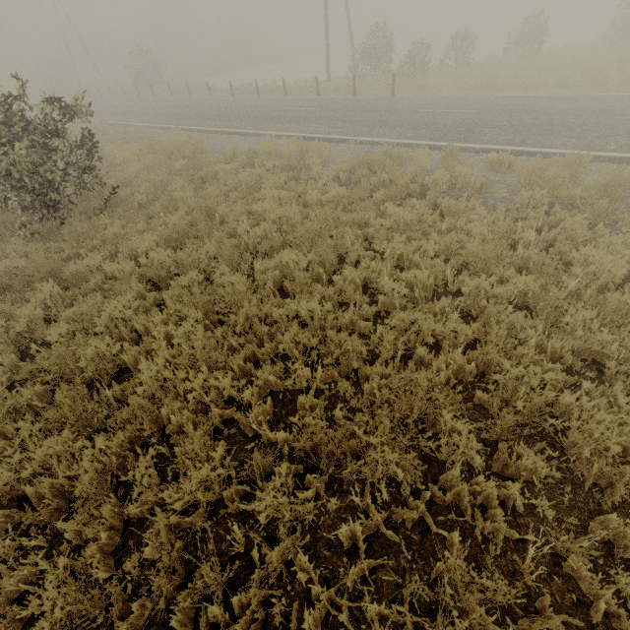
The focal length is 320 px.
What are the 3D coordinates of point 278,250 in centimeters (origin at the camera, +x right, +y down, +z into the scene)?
(-77, -135, 657)

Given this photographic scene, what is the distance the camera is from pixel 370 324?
465 centimetres

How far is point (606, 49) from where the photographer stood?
63.8 ft

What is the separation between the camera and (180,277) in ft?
20.0

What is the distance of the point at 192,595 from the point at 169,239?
22.5 feet

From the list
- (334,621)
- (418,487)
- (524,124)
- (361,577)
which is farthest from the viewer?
(524,124)

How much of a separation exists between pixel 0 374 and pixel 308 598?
5.25 m

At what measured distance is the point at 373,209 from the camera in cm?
683

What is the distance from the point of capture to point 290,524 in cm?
286

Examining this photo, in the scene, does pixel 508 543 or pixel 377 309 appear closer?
pixel 508 543

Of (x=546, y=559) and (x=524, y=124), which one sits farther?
(x=524, y=124)

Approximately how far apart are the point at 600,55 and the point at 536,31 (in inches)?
169

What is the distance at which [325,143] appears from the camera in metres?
11.6

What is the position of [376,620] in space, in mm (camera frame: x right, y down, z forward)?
(444, 2204, 2271)

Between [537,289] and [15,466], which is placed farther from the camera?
[537,289]

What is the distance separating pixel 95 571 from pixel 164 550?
2.66 ft

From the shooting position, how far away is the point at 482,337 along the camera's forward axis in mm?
4027

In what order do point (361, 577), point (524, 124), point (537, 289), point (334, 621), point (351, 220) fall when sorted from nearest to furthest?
point (334, 621) < point (361, 577) < point (537, 289) < point (351, 220) < point (524, 124)

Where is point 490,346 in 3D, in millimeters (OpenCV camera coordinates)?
(2180, 385, 3908)

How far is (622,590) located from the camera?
2.46 m

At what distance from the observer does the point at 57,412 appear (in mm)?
3965
